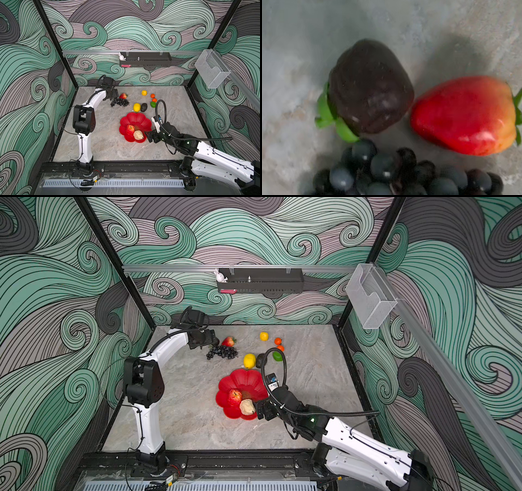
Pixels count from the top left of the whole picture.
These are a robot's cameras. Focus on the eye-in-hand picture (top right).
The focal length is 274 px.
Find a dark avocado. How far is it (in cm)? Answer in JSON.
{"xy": [369, 86], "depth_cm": 16.7}
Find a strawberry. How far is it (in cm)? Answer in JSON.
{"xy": [466, 116], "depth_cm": 19.2}
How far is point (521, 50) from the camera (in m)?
0.255
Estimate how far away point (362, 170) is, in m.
0.190
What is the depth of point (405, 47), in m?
0.234
